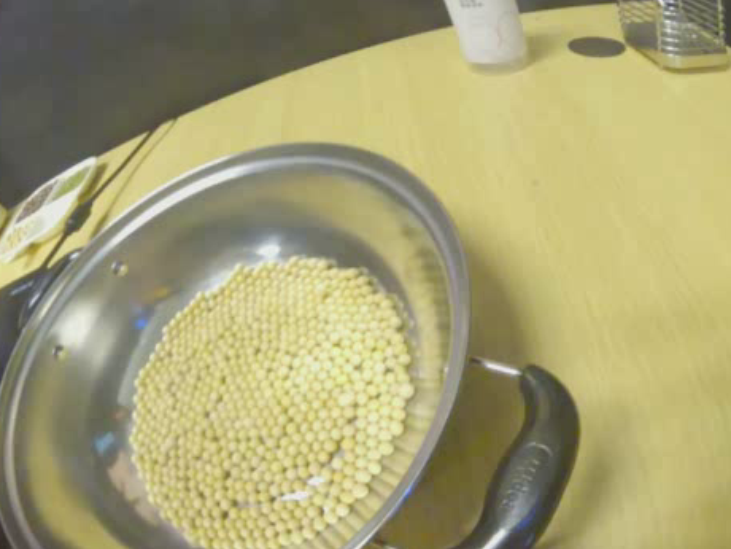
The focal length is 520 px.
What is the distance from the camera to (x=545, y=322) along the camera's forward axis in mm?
242

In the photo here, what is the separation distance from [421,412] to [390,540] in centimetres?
6.7

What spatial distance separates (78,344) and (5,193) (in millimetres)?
593

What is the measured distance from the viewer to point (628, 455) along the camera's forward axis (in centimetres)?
18.2

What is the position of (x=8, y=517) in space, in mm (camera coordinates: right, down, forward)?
(-195, 135, 194)

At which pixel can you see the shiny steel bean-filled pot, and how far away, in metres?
[232,382], 0.278 metres

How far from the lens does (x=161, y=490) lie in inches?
9.66

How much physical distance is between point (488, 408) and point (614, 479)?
0.068 meters

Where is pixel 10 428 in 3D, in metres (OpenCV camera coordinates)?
(-0.215, 0.093, 0.239)

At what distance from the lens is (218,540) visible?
215 millimetres

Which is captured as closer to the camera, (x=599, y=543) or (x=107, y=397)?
(x=599, y=543)

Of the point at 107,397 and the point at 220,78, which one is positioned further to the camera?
the point at 220,78

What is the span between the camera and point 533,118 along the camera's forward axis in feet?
1.193

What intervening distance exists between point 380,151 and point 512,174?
115 mm

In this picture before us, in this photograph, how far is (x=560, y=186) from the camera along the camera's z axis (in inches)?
11.92

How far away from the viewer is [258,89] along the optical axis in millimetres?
588

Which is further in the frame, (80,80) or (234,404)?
(80,80)

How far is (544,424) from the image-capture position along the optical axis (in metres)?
0.142
